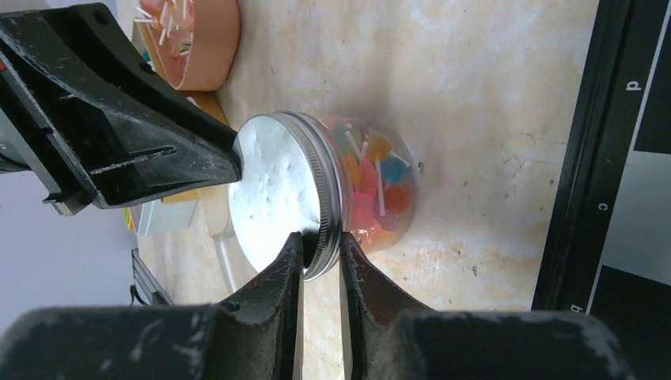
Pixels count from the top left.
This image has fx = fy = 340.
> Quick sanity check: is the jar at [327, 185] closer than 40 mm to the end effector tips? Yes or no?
Yes
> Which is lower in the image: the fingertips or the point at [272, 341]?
The point at [272, 341]
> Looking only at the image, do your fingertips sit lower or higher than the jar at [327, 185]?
Lower
